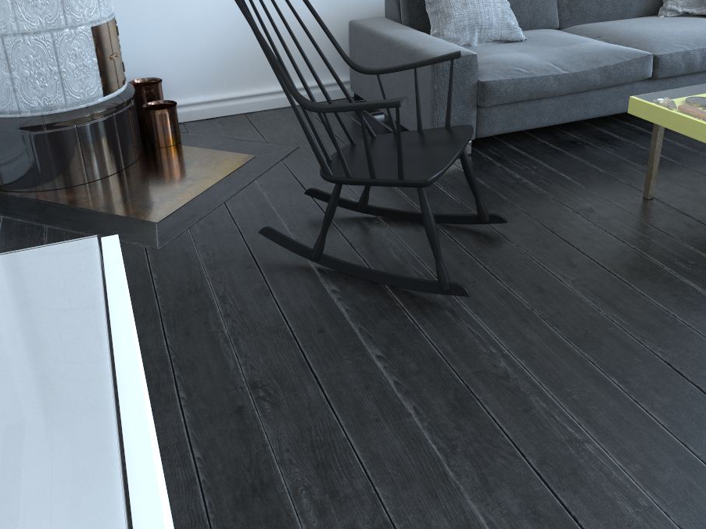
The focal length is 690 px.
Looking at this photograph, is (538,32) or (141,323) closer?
(141,323)

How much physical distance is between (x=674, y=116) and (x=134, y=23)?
2.57 m

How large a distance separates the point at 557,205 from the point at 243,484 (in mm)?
1679

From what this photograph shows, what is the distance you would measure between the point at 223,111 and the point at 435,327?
225 cm

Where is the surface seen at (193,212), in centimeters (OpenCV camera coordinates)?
(-64, -21, 273)

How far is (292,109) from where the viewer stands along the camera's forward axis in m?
3.85

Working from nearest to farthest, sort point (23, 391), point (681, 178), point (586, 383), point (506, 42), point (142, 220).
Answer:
1. point (586, 383)
2. point (142, 220)
3. point (681, 178)
4. point (506, 42)
5. point (23, 391)

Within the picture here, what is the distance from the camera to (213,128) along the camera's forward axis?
362cm

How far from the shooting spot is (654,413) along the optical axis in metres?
1.71

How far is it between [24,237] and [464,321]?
168cm

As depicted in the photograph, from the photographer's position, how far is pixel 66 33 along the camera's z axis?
2726 mm

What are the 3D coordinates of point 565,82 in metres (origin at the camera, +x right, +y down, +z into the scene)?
(0.98, -0.83, 3.11)

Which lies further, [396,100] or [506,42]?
[506,42]

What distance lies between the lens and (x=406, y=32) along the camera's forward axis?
329 cm

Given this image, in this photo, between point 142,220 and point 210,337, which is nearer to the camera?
point 210,337

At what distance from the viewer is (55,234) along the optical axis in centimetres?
261

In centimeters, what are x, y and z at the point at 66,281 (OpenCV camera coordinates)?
(-400, 24, 960)

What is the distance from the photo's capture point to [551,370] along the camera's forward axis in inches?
72.9

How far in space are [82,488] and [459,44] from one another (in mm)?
7808

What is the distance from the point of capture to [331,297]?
2.18 m

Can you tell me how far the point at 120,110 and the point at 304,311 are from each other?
5.09 ft

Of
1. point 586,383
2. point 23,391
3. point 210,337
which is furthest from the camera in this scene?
point 23,391

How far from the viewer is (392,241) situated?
2476 mm
